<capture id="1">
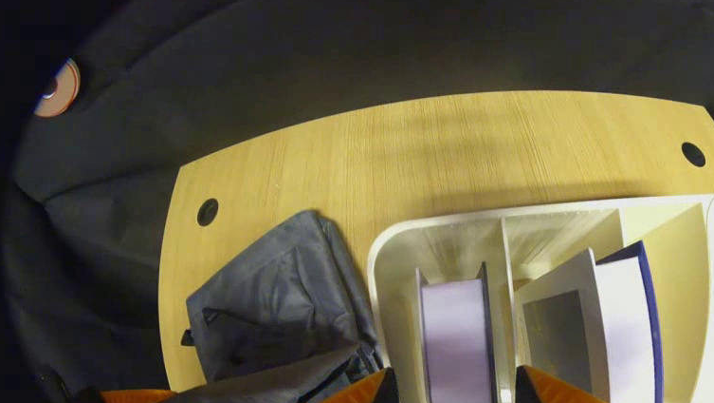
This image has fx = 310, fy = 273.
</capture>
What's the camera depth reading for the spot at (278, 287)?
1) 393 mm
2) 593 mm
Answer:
1
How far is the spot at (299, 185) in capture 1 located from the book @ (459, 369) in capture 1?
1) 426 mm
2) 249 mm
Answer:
1
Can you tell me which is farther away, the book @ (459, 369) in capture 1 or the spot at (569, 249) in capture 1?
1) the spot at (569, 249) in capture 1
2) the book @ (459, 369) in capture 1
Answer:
1
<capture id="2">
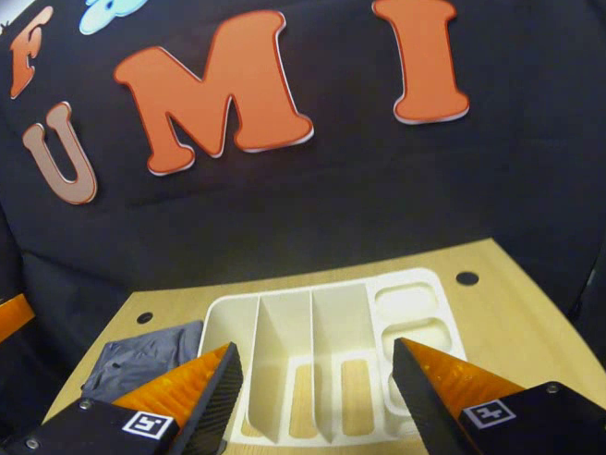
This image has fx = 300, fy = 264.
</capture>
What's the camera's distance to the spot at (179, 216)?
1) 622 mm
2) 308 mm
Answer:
1
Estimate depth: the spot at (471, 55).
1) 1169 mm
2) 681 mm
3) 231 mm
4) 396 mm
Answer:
4
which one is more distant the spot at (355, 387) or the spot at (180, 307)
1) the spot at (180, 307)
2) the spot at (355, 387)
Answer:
1
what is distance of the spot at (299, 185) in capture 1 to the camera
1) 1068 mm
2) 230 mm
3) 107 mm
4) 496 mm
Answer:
4
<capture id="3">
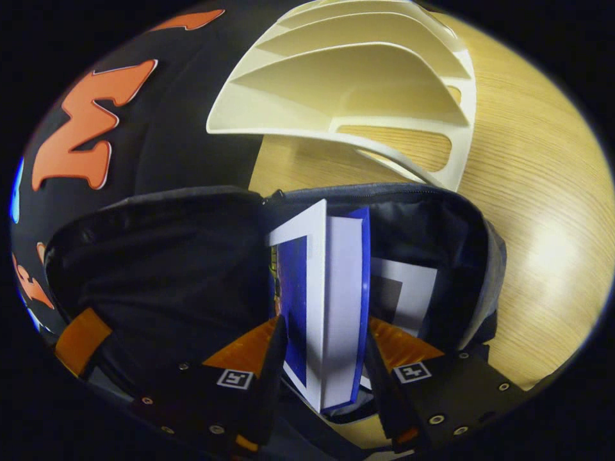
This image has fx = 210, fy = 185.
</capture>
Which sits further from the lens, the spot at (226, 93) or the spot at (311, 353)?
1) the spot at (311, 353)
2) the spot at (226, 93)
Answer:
2
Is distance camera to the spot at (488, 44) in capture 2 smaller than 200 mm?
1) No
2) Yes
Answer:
1
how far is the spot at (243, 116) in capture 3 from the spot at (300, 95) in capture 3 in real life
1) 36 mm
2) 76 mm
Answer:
2
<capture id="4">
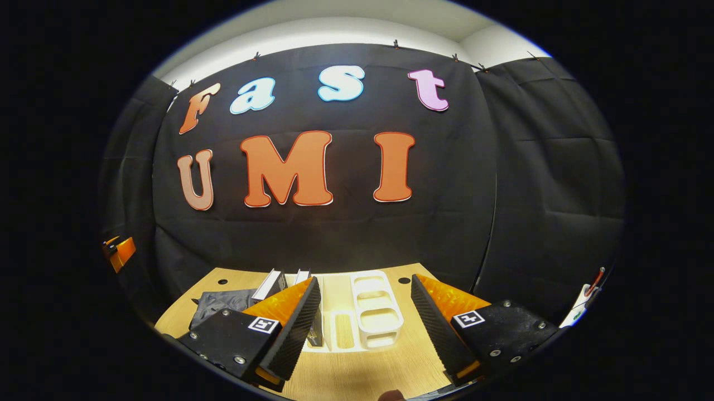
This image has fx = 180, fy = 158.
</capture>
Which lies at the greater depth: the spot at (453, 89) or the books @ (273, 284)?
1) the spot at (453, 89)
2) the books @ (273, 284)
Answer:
1
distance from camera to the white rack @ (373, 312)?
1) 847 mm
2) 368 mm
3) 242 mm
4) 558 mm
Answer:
2
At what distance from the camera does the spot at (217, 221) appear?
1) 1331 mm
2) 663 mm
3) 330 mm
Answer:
2
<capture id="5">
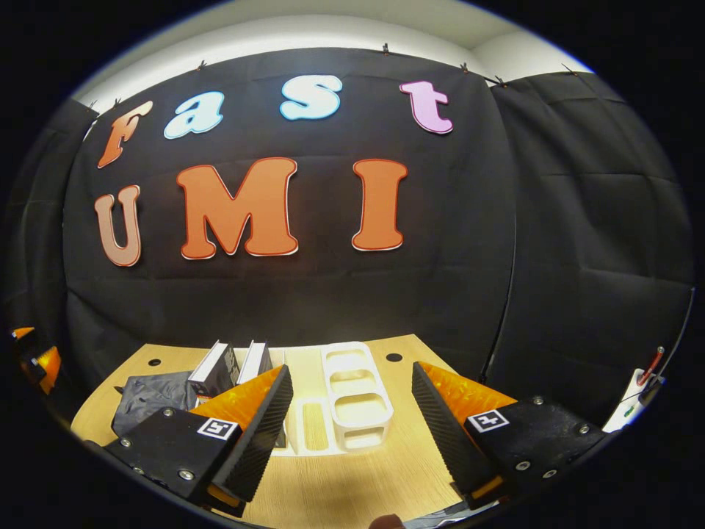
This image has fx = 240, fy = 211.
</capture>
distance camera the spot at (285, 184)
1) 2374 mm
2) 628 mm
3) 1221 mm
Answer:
2
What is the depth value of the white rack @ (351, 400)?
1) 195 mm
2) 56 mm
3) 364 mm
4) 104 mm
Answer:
3
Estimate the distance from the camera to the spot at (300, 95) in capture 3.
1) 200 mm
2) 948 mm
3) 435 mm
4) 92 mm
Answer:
1
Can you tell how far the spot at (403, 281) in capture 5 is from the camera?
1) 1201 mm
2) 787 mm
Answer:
2
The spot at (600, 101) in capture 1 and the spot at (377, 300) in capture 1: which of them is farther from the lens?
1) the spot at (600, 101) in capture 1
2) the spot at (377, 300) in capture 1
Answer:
1
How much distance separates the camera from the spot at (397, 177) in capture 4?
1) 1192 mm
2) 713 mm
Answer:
2
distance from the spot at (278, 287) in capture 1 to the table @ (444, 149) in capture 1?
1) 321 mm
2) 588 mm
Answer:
1
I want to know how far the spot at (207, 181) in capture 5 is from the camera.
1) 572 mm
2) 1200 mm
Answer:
1
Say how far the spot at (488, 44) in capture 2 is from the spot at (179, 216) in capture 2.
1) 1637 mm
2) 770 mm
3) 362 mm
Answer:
2
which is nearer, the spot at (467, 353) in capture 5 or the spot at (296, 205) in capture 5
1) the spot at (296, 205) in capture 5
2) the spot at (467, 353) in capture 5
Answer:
1
